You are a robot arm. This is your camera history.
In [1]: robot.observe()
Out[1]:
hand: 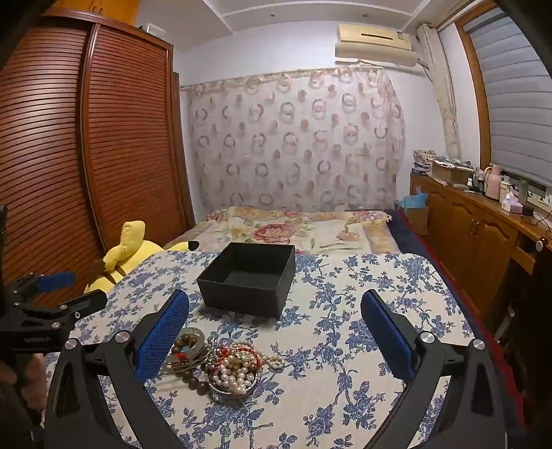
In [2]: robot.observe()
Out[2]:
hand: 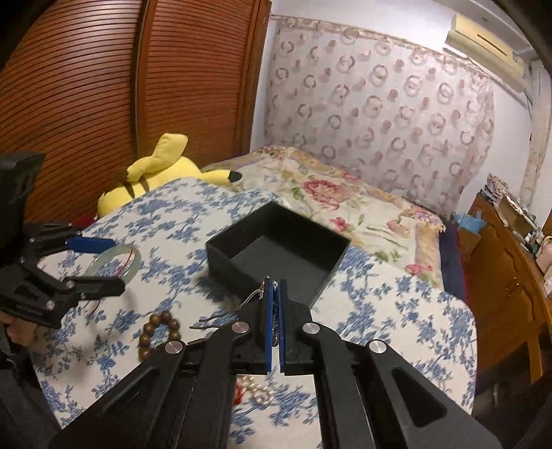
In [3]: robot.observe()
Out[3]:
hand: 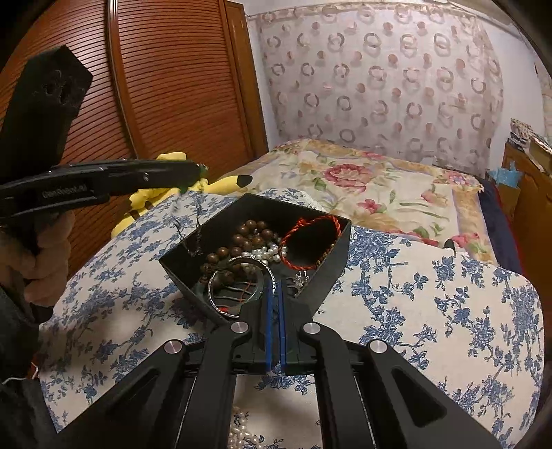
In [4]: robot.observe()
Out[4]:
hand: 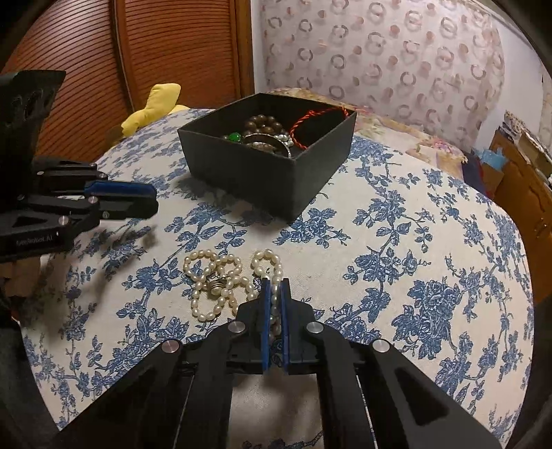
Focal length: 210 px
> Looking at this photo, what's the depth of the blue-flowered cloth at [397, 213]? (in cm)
The distance from the camera to the blue-flowered cloth at [397, 213] is 17 cm.
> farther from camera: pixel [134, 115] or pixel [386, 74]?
As for pixel [134, 115] and pixel [386, 74], the farther away is pixel [386, 74].
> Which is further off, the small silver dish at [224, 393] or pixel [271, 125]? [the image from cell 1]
Comparing how far the small silver dish at [224, 393] and pixel [271, 125] are from the camera, the farther is pixel [271, 125].
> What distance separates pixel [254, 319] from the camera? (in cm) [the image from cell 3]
The estimated depth of pixel [254, 319] from the camera is 9 cm.
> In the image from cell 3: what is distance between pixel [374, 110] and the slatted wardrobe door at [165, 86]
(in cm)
Going straight from pixel [374, 110] to the slatted wardrobe door at [165, 86] covers 164 cm.
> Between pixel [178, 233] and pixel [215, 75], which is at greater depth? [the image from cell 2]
Given pixel [178, 233] and pixel [215, 75], the farther one from the lens is pixel [215, 75].
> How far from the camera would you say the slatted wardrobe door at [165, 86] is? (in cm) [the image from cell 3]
The range from the camera to the slatted wardrobe door at [165, 86] is 70 cm.
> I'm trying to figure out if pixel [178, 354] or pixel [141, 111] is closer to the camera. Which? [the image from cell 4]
Comparing pixel [178, 354] and pixel [141, 111], the smaller distance from the camera belongs to pixel [178, 354].
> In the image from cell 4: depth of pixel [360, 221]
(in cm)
The image puts pixel [360, 221] at a depth of 16 cm.
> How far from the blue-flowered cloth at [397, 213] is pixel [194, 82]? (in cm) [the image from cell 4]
In the real scene, pixel [194, 82] and the blue-flowered cloth at [397, 213] are separated by 113 cm, point to point.
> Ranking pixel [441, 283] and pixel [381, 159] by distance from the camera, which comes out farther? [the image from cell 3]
Of pixel [441, 283] and pixel [381, 159], the camera is farther from pixel [381, 159].
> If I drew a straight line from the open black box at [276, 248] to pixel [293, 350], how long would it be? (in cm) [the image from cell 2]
Pixel [293, 350] lies at a distance from the open black box at [276, 248] of about 24 cm.
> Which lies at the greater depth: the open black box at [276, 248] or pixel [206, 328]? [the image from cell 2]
When the open black box at [276, 248] and pixel [206, 328] are compared by camera distance, the farther is the open black box at [276, 248].
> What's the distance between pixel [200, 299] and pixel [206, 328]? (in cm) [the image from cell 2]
A string stretched from pixel [200, 299] to pixel [206, 328] would measure 4 cm.
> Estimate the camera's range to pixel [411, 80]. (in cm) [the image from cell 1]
The distance from the camera to pixel [411, 80] is 147 cm.
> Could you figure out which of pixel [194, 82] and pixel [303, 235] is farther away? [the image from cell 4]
Between pixel [303, 235] and pixel [194, 82], the one that lies farther from the camera is pixel [194, 82].
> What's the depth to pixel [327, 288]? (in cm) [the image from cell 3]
Pixel [327, 288] is at a depth of 18 cm.
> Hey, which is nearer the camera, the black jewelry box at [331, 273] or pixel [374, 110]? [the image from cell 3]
Of the black jewelry box at [331, 273] and pixel [374, 110], nearest the camera position is the black jewelry box at [331, 273].
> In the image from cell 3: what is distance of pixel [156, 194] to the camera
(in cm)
From the lens, pixel [156, 194] is about 61 cm away.
